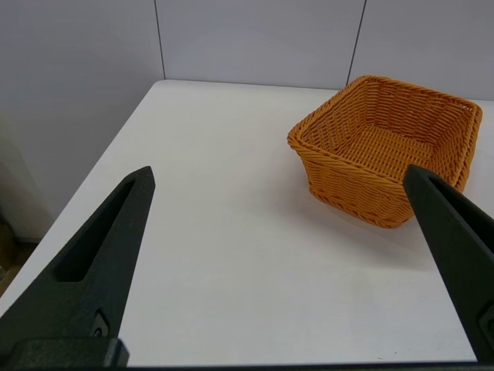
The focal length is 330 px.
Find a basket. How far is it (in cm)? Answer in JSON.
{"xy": [385, 146], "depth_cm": 54.9}
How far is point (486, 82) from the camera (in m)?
0.717
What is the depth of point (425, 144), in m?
0.560
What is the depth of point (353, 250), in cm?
38.2
